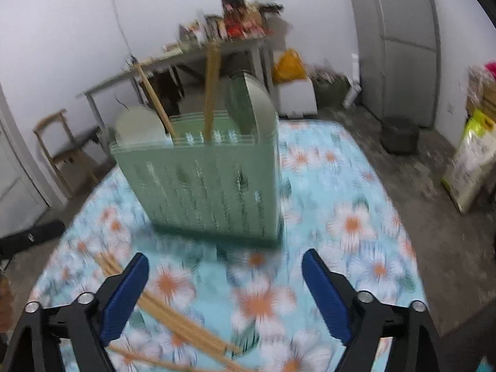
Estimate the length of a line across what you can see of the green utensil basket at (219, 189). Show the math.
Real size ≈ 15.2 cm
Opposite edges: (192, 114), (198, 236)
Size in the image = √((198 − 192)² + (236 − 114)²) = 122 px
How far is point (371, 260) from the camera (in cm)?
19.0
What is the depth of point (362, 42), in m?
1.244
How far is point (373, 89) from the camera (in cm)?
136.6
